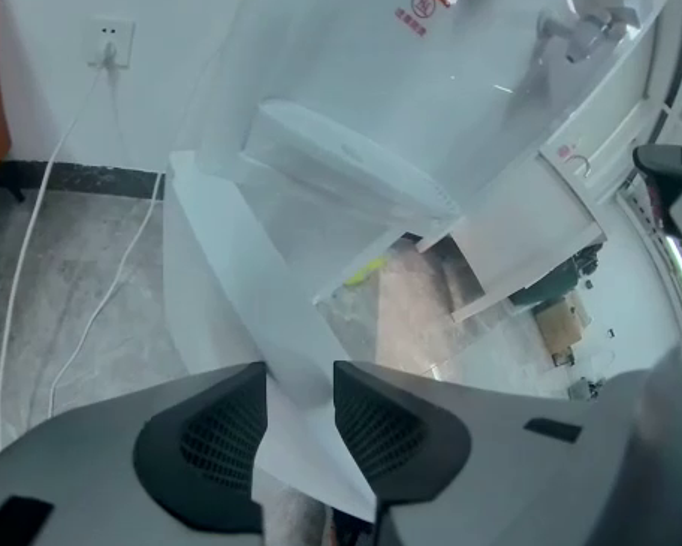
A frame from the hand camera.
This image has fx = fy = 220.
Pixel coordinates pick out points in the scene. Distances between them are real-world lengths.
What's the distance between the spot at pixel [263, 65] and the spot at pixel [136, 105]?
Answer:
44.8 cm
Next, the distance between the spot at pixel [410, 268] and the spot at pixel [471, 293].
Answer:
56.6 cm
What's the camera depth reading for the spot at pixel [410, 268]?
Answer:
109.8 cm
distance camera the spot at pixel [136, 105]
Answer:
26.2 cm
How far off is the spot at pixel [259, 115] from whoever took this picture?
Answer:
11.0 cm
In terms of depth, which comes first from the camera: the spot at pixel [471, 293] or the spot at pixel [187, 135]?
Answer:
The spot at pixel [187, 135]
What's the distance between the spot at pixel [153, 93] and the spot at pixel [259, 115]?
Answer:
42.2 cm
